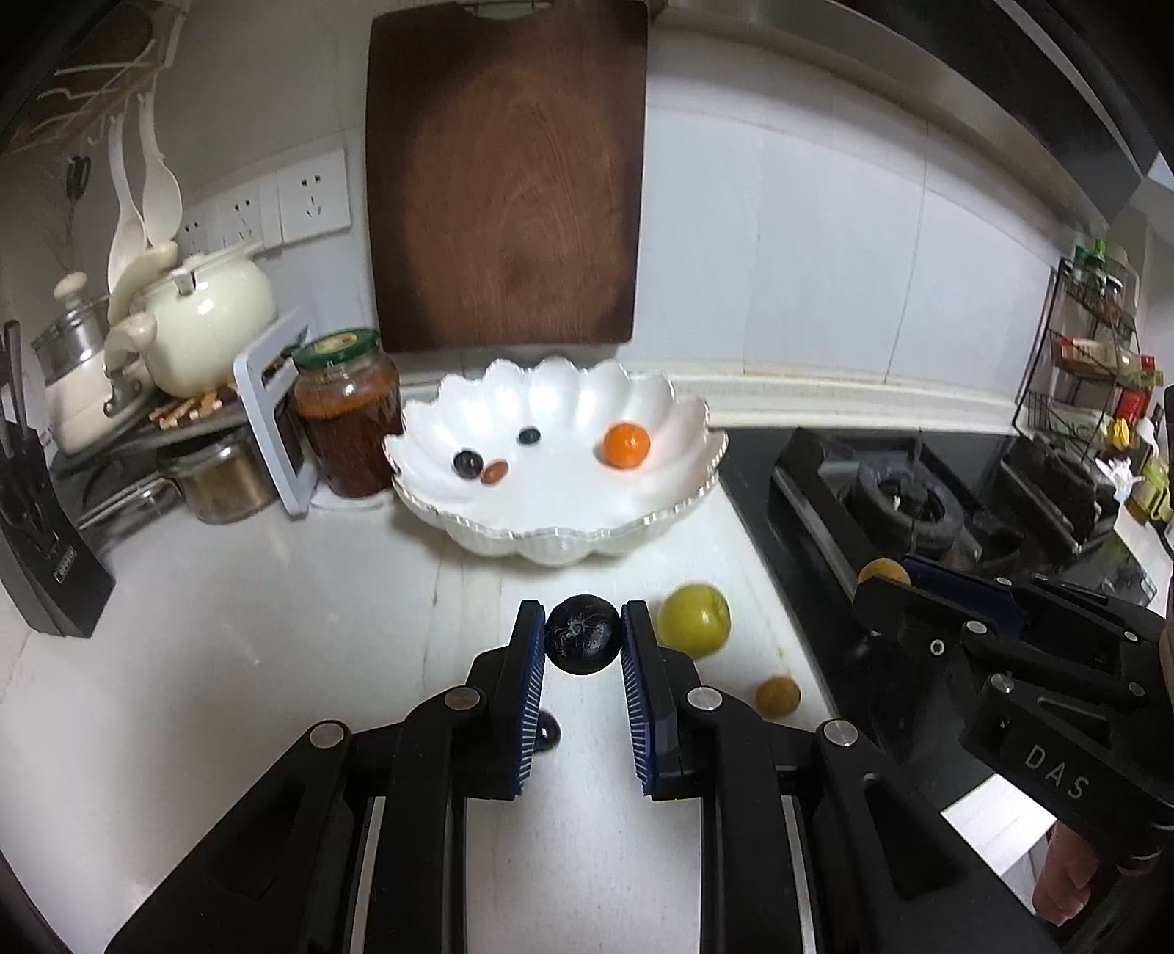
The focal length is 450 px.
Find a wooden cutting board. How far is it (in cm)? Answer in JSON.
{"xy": [503, 130], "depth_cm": 31.0}
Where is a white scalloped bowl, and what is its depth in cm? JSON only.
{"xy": [560, 505], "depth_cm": 38.7}
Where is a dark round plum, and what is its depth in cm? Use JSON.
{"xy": [585, 637], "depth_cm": 11.6}
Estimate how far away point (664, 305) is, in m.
0.469
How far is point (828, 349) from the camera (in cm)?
51.6
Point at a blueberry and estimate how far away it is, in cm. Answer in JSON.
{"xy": [467, 465], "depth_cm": 39.7}
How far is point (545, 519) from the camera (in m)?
0.370
